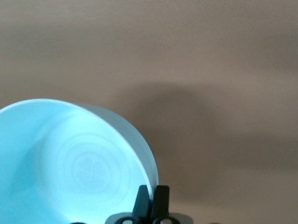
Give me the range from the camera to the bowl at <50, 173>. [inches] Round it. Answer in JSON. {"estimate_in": 8}
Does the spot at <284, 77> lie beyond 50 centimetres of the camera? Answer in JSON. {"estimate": false}
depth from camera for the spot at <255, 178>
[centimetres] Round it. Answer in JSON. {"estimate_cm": 24}
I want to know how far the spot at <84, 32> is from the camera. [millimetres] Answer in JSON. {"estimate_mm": 245}
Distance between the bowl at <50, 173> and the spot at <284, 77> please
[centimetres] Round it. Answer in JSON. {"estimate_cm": 19}
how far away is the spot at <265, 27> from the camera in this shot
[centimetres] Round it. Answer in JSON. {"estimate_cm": 21}
